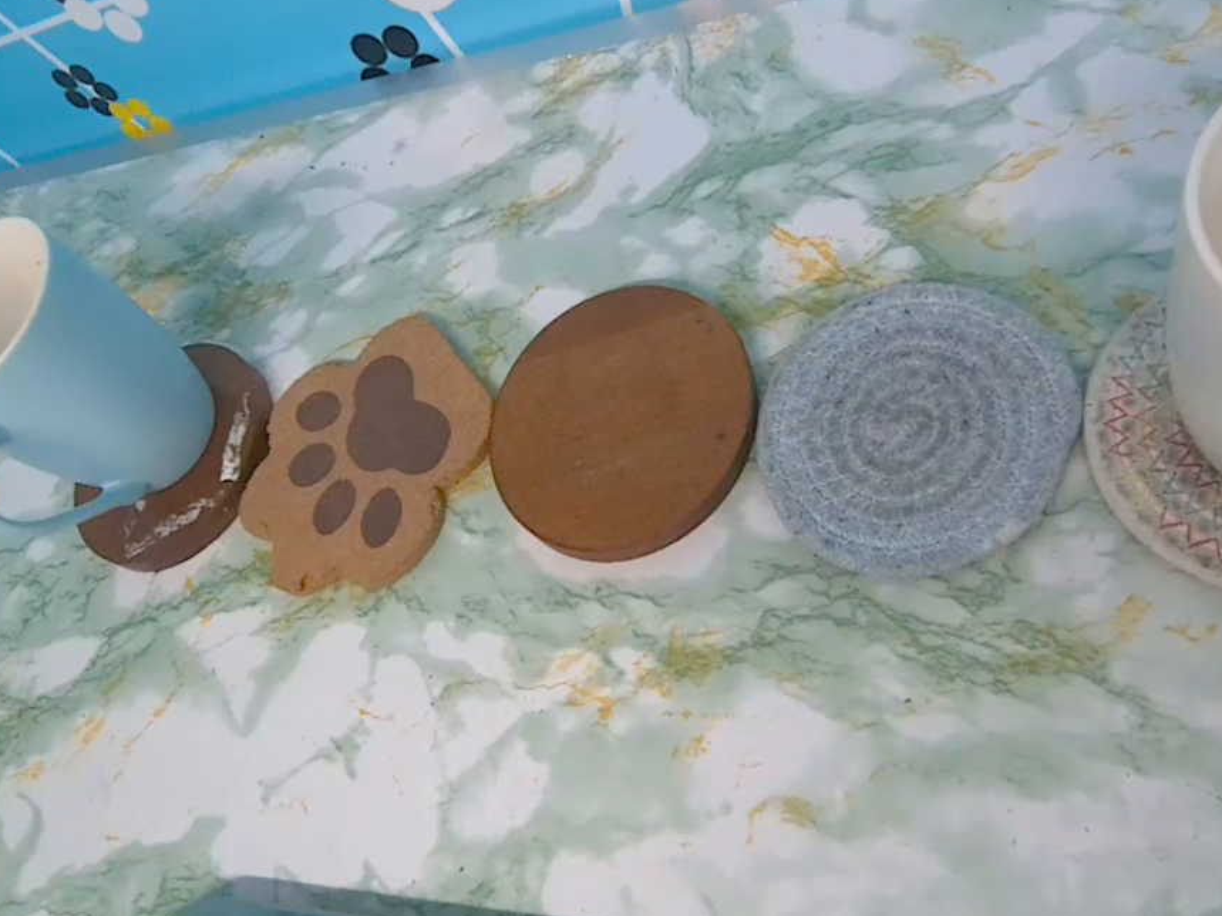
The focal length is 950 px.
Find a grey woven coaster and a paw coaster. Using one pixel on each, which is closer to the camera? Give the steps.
Grey woven coaster: pixel (926, 404), depth ≈ 33.5 cm
Paw coaster: pixel (376, 434), depth ≈ 42.6 cm
Compare the depths: 33.5 < 42.6
Answer: grey woven coaster
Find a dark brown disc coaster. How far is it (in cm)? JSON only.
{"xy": [148, 534], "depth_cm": 44.9}
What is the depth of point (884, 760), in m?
0.301
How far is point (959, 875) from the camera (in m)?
0.281
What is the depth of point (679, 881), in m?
0.308
